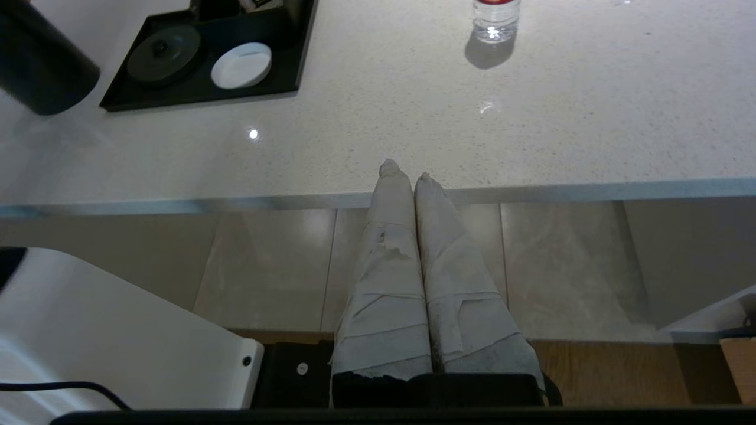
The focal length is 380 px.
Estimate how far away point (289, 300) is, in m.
1.392
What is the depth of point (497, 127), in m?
0.473
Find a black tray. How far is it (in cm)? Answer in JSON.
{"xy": [269, 27], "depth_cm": 60.4}
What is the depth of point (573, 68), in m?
0.491
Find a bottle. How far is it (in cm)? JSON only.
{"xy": [494, 30], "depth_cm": 52.8}
